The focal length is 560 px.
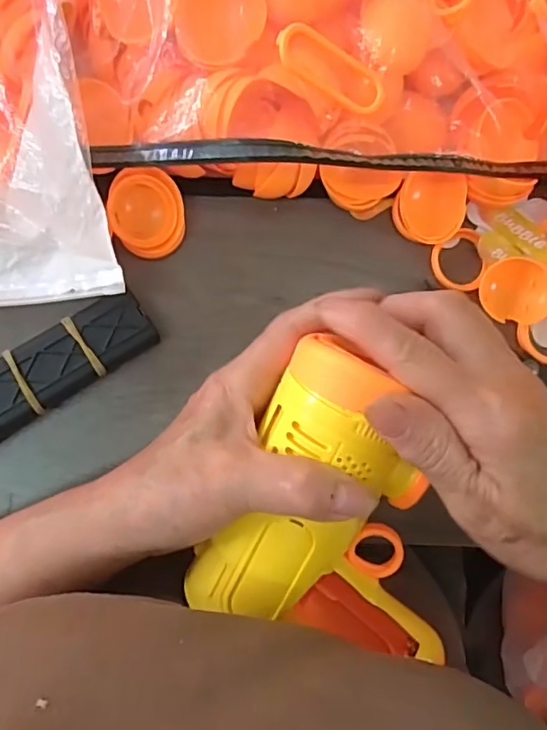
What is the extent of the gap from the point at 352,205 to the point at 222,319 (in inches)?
3.71

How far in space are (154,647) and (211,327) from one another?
16.8 cm

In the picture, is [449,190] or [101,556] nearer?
[101,556]

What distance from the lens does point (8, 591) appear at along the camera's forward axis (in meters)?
0.216

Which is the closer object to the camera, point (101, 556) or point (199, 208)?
point (101, 556)

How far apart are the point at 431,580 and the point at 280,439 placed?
214 mm

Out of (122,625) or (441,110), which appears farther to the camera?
(441,110)

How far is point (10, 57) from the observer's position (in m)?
0.256

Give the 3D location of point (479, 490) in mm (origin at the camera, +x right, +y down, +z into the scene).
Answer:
(70, 43, 190)

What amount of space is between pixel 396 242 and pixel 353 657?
0.694ft

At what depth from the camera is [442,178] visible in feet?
0.973

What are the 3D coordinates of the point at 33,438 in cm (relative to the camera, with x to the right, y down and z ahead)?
(-12.2, 3.7, 28.2)

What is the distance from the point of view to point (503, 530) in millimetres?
192

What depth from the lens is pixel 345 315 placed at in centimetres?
21.3

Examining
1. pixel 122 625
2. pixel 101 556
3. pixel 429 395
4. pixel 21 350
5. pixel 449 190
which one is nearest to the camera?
pixel 122 625

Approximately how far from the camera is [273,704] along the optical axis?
6.58 inches

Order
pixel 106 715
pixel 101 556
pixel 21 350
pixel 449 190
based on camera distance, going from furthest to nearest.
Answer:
pixel 449 190, pixel 21 350, pixel 101 556, pixel 106 715

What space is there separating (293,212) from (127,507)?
0.590 ft

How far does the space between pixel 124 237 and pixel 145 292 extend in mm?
30

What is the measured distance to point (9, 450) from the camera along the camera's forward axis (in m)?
0.279

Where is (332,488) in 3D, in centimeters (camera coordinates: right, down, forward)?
(2.1, 4.5, 20.0)

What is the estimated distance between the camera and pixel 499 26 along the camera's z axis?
28.2 centimetres

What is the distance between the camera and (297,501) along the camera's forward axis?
0.644ft
